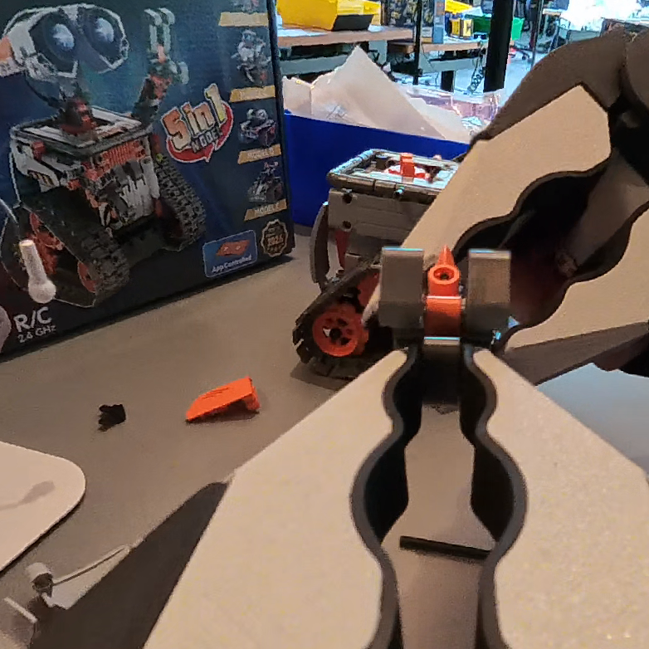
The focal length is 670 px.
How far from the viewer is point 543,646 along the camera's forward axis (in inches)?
2.52

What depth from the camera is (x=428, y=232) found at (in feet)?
0.609

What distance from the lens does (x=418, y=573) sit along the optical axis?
0.924ft

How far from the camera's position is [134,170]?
1.598ft

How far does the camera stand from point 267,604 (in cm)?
7.5

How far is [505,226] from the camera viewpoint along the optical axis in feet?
0.619

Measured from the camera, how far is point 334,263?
24.13 inches
